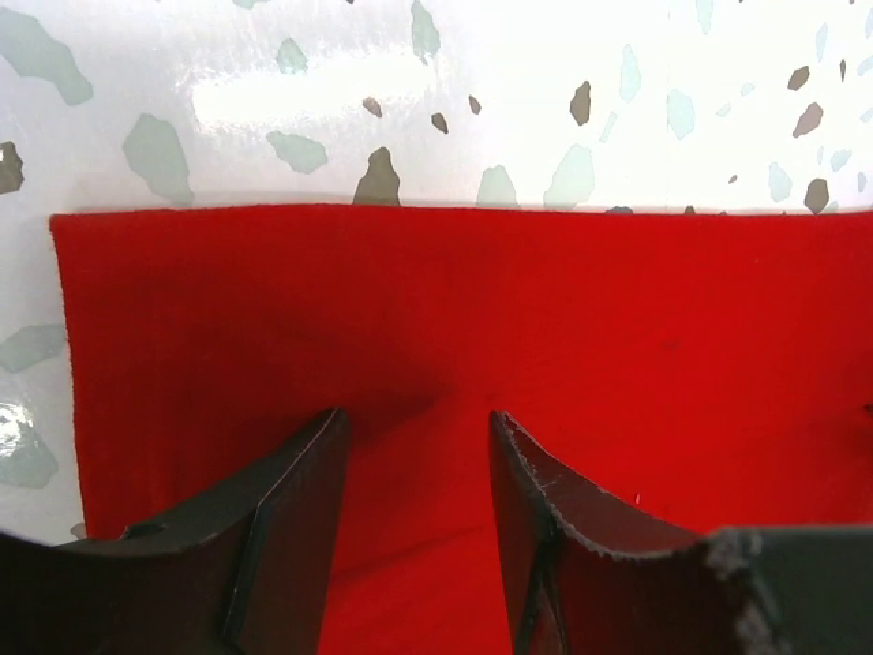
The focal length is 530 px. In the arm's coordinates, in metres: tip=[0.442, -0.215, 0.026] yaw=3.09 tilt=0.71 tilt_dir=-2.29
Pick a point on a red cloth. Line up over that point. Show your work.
Red cloth: at (686, 355)
Spot straight below the gripper: (400, 405)
Gap right in the image ≈ 0.127 m
Gap up in the image ≈ -0.004 m
Image right, in the arm's axes = (cos(yaw), sin(yaw)) = (cos(3.09), sin(3.09)) = (-0.999, 0.052)
Image up, in the arm's axes = (-sin(yaw), cos(yaw)) = (-0.052, -0.999)
Move = gap right × image right + gap up × image up = 0.127 × (-0.999, 0.052) + (-0.004) × (-0.052, -0.999) = (-0.127, 0.011) m
Goal = tip + move = (0.442, -0.215) + (-0.127, 0.011) = (0.315, -0.204) m
Length of the move = √((-0.127)² + 0.011²) = 0.127 m
Lined up before moving (within 0.02 m)? 0.127 ≥ 0.02, so no
